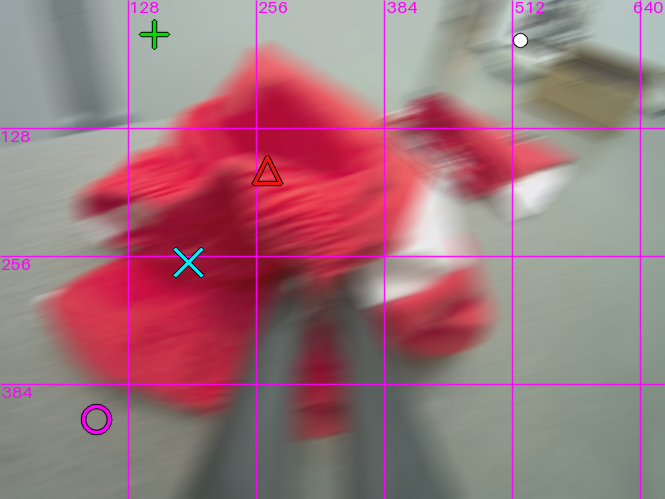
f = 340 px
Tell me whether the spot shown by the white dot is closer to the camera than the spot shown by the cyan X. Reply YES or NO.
NO
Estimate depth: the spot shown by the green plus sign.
535 millimetres
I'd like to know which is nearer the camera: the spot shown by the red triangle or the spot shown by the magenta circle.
the spot shown by the red triangle
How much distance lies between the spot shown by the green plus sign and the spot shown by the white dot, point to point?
3778 millimetres
